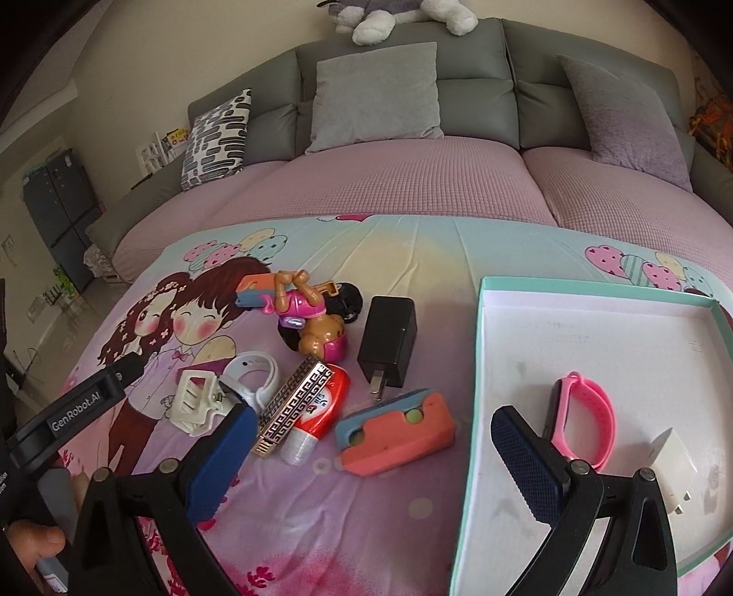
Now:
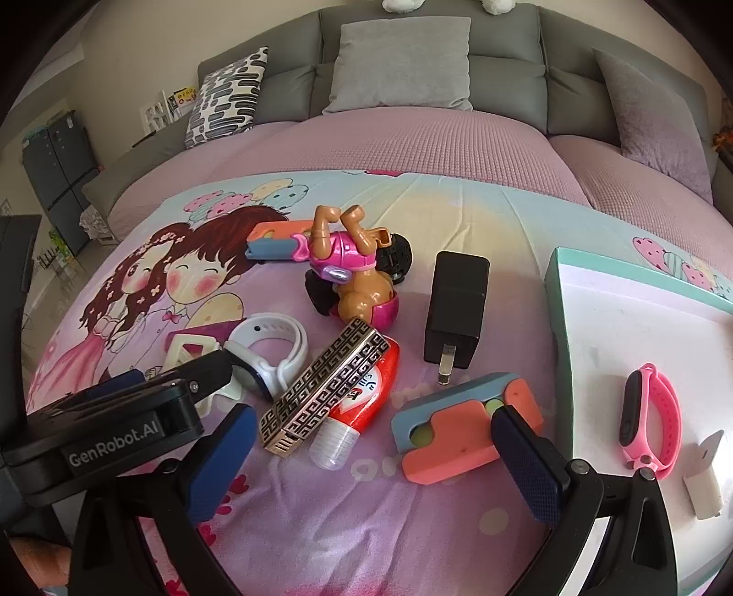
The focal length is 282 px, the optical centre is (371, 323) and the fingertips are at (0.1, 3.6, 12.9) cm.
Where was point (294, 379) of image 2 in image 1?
[269, 400]
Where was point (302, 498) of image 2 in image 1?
[277, 487]
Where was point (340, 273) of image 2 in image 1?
[296, 321]
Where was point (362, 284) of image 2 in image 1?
[315, 328]
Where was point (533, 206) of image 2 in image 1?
[481, 235]
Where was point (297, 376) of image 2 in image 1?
[271, 398]
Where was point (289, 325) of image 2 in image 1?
[267, 360]
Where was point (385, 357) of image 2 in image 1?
[334, 381]
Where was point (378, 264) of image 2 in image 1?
[330, 309]
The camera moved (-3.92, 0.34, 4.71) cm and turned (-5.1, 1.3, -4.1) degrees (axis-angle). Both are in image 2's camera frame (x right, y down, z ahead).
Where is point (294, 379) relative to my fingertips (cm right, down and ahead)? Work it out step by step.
Match in image 1: (269, 400)
Lens distortion: too large to triangulate
Estimated depth ≈ 14.0 cm
Right of the camera ≈ -4.0 cm
Down from the camera ≈ 2.9 cm
Offset = (right, down, depth) - fingertips = (-4.0, 2.9, 14.0) - (0.1, 3.6, 12.9) = (-4.1, -0.7, 1.1) cm
Would closing now pinch that exact spot? maybe
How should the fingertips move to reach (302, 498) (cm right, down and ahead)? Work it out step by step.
Match in image 1: (277, 487)
Lens distortion: too large to triangulate
Estimated depth ≈ 11.7 cm
Right of the camera ≈ -3.4 cm
Down from the camera ≈ 8.6 cm
Offset = (right, down, depth) - fingertips = (-3.4, 8.6, 11.7) - (0.1, 3.6, 12.9) = (-3.5, 5.0, -1.2) cm
Would closing now pinch that exact spot? no
